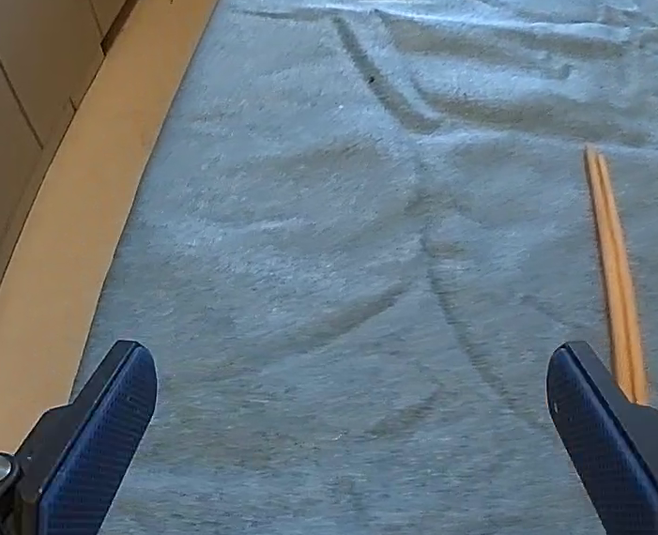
what depth is point (84, 84) at
A) 132 cm
B) 70 cm
A
Point (233, 66) is less than 63 cm from camera, true?
A) No
B) Yes
B
Which of point (246, 466) and point (589, 375) is at the front, depth-wise?
A) point (246, 466)
B) point (589, 375)
B
What is the true 3D distance from point (246, 466) to point (589, 375)?
A) 3 cm
B) 9 cm
C) 16 cm
D) 5 cm
C
